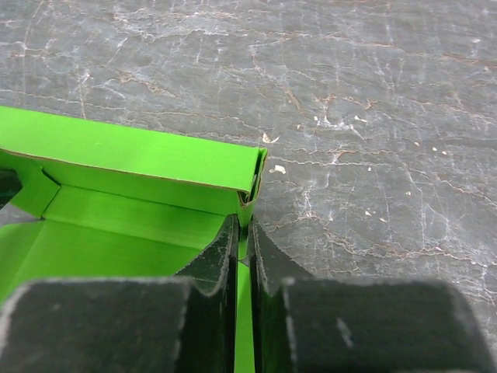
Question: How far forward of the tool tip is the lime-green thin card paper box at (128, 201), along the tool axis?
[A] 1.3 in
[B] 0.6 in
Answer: A

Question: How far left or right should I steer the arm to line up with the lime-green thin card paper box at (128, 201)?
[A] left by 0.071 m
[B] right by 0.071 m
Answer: A

